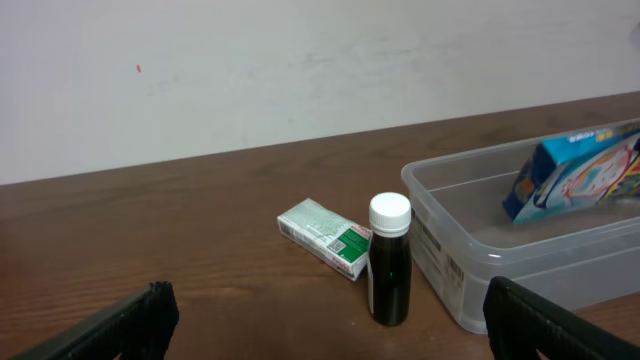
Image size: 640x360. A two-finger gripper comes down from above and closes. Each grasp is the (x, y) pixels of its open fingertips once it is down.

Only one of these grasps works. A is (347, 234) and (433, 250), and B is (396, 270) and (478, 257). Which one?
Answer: A

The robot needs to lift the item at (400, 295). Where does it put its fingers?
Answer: [[355, 237], [424, 240]]

